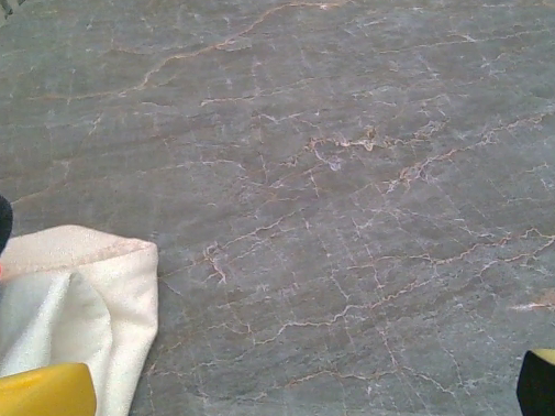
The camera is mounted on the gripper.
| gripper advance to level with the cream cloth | 2.6 inches |
